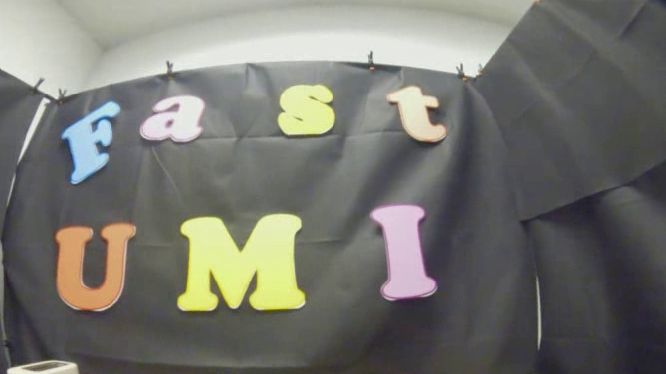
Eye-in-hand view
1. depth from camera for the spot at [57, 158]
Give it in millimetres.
around 851 millimeters
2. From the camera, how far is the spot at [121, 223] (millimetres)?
around 810 millimeters
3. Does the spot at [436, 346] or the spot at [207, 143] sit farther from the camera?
the spot at [207, 143]
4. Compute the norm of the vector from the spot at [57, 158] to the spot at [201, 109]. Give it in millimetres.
around 584 millimeters
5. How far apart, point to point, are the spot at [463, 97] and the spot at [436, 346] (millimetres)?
around 1006 millimeters
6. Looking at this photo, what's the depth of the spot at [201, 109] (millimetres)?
around 1030 millimeters
